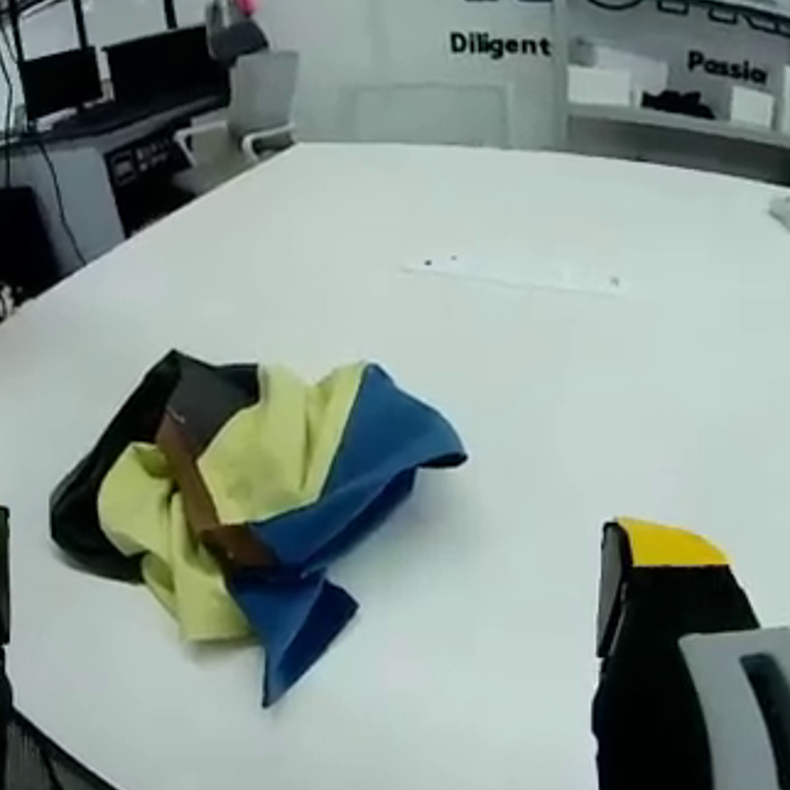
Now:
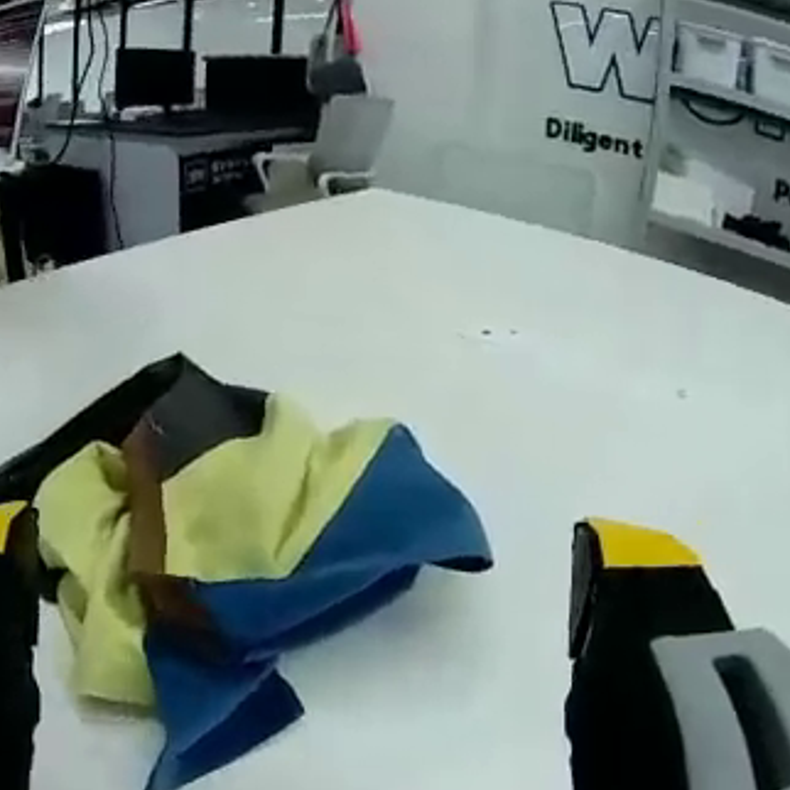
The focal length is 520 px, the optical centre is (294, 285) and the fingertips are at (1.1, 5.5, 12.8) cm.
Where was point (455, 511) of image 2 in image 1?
[430, 422]
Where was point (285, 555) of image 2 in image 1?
[310, 487]
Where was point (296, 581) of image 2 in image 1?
[323, 504]
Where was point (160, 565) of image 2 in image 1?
[216, 522]
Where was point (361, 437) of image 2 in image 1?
[343, 381]
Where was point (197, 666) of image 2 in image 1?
[270, 590]
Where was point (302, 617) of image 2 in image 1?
[335, 531]
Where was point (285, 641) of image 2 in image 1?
[327, 553]
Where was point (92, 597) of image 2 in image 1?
[174, 564]
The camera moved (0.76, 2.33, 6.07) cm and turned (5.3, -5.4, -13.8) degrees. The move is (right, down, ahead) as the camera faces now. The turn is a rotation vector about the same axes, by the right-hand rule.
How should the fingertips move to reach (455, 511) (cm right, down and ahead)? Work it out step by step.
Same point in image 1: (430, 422)
Lens distortion: too large to triangulate
Depth ~ 22.3 cm
Right of the camera ~ 7.7 cm
Down from the camera ~ 10.8 cm
Offset = (right, down, depth) - fingertips = (7.7, 10.8, 22.3) - (1.1, 5.5, 12.8) = (6.6, 5.3, 9.5) cm
Between the fingers? no
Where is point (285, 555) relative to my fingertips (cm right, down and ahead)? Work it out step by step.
Same point in image 1: (310, 487)
Lens distortion: too large to triangulate
Depth ~ 21.7 cm
Right of the camera ~ -0.4 cm
Down from the camera ~ 12.5 cm
Offset = (right, down, depth) - fingertips = (-0.4, 12.5, 21.7) - (1.1, 5.5, 12.8) = (-1.5, 7.0, 8.9) cm
Between the fingers? no
